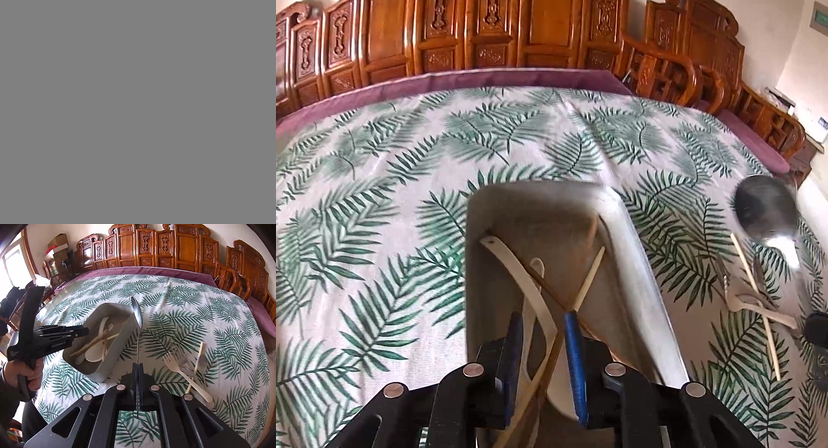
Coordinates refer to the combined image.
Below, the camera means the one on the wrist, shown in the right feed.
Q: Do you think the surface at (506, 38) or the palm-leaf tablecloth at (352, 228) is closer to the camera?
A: the palm-leaf tablecloth at (352, 228)
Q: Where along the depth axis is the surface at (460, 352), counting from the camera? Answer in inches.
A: about 6 inches
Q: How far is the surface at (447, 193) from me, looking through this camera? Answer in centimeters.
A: about 27 centimeters
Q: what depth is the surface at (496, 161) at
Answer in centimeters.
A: about 31 centimeters
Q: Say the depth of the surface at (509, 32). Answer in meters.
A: about 0.89 meters
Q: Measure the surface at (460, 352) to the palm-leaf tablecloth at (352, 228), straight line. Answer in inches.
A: about 7 inches
